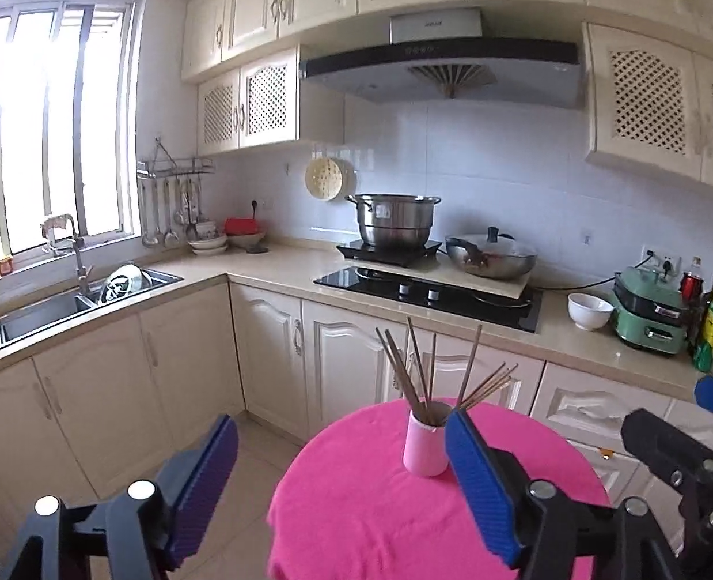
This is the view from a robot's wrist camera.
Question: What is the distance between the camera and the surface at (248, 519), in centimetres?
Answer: 109.2 centimetres.

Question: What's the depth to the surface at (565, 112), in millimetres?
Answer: I'd estimate 1063 millimetres.

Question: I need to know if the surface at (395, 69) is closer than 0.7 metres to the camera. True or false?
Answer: False.

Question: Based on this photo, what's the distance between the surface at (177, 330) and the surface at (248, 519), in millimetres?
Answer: Around 787 millimetres, point to point.

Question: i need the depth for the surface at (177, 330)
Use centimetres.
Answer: 123.4 centimetres from the camera.

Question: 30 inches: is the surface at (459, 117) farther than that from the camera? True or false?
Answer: True.

